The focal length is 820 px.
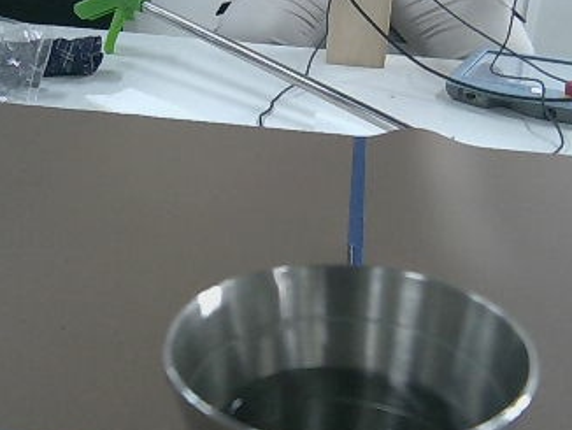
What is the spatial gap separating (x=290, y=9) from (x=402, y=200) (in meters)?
0.950

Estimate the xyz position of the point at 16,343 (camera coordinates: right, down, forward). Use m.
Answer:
(-0.132, 0.063, 0.401)

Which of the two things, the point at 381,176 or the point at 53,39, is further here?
the point at 53,39

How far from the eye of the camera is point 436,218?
0.553 metres

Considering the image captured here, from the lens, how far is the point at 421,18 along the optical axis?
153.9 cm

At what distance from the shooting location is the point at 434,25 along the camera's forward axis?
1505 millimetres

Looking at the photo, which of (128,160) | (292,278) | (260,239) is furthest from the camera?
(128,160)

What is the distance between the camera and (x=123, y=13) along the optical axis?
1.211m

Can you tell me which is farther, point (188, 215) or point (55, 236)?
point (188, 215)

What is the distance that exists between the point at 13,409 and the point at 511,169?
42.7cm

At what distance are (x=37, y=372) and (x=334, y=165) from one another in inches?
12.21

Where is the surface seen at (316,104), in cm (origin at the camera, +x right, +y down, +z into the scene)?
(4.1, -14.8, 108.3)

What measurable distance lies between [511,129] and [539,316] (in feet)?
2.085

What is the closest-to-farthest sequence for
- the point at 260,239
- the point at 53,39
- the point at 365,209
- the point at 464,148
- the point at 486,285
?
the point at 486,285 → the point at 260,239 → the point at 365,209 → the point at 464,148 → the point at 53,39

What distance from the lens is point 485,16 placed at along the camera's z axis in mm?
1471

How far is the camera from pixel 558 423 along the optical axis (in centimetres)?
37.3

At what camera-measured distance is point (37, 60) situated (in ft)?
3.282

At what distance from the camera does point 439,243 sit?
522 millimetres

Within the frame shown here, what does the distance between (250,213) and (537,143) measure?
57.7cm

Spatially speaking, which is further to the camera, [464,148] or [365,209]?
[464,148]

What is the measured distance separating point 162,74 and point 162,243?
710 millimetres

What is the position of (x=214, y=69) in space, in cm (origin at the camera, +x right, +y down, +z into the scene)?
(-10.7, -21.8, 121.0)

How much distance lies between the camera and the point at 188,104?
3.449 ft
